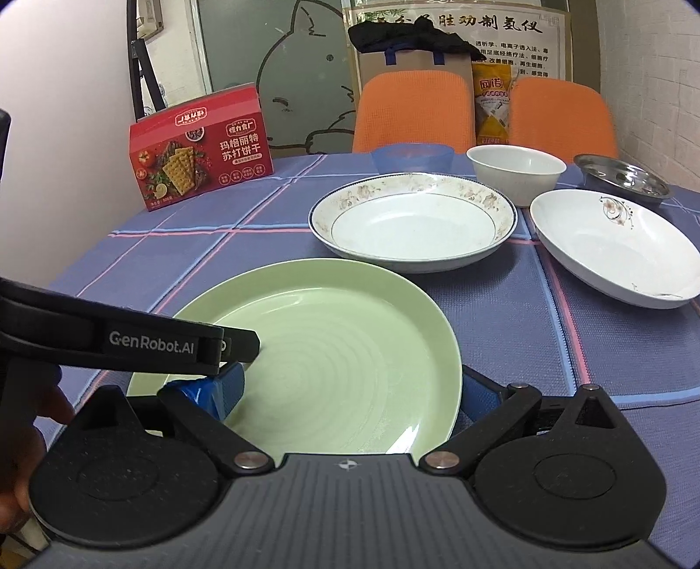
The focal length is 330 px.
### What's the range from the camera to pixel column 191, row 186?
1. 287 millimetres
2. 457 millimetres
2

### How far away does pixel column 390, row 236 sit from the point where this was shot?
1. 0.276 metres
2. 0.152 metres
1

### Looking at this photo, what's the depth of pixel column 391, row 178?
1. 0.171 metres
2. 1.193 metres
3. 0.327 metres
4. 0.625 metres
3

